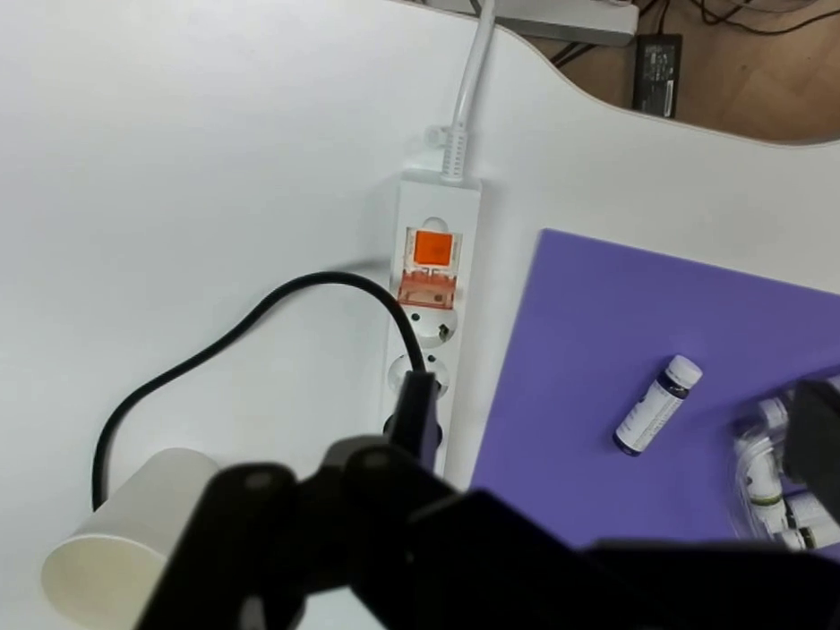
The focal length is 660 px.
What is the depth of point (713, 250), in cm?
43.7
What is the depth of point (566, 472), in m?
0.512
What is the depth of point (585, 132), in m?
0.402
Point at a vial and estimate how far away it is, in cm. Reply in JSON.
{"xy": [655, 406], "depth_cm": 46.5}
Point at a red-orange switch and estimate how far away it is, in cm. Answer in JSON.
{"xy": [432, 249], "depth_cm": 39.5}
